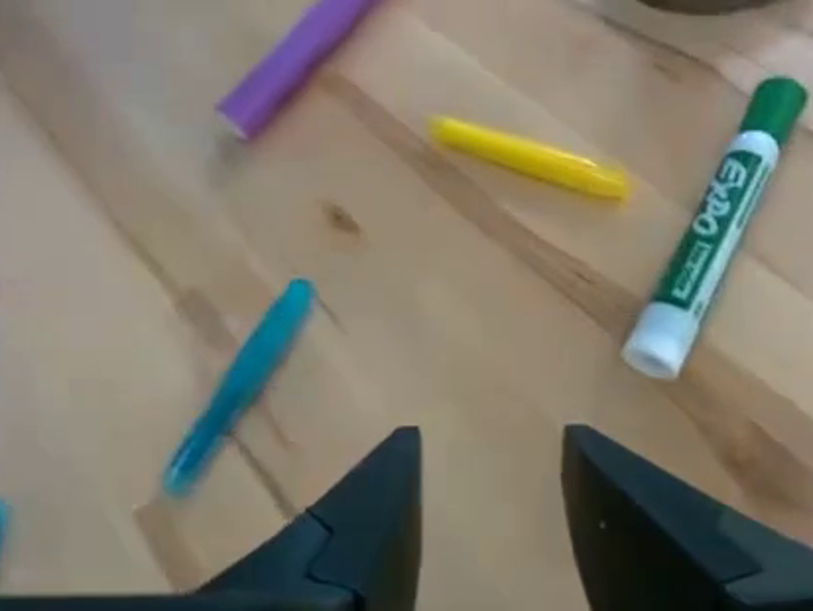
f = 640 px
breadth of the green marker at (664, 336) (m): 0.016
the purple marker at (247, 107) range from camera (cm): 27.5
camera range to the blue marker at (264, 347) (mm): 235
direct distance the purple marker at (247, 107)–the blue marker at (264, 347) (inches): 4.4
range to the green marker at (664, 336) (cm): 19.7
